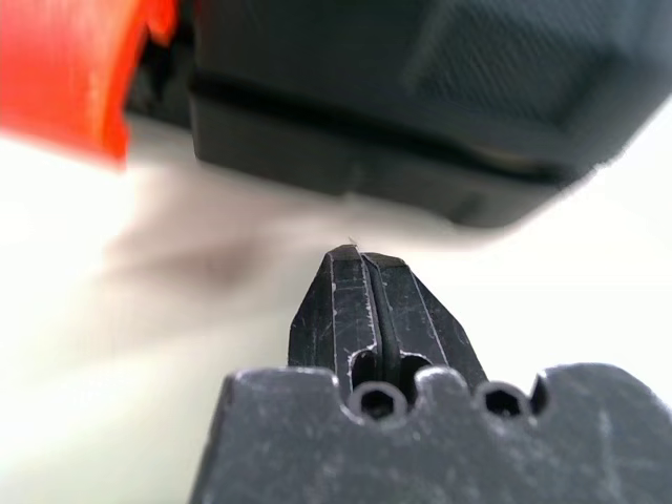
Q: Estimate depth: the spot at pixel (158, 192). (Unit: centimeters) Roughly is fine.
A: approx. 11 centimeters
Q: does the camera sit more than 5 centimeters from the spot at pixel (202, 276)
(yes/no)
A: yes
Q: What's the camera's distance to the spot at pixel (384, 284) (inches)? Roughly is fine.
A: approx. 3 inches
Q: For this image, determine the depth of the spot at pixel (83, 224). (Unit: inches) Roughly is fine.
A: approx. 4 inches
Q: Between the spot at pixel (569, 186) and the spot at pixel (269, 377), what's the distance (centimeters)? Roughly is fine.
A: approx. 9 centimeters
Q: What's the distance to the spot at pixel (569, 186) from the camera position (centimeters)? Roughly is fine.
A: approx. 10 centimeters
